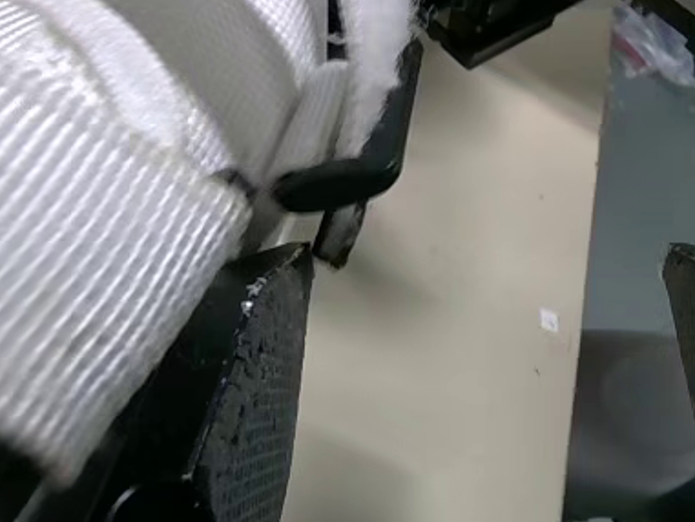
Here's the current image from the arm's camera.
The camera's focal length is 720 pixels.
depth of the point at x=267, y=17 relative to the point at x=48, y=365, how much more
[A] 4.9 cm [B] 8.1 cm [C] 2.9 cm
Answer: [C]
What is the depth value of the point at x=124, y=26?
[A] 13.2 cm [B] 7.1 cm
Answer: [B]
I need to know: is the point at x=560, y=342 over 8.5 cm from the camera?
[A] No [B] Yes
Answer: [B]
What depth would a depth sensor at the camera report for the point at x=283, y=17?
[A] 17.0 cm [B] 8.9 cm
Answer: [B]
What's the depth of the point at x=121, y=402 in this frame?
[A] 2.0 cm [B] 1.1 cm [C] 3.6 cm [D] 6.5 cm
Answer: [D]
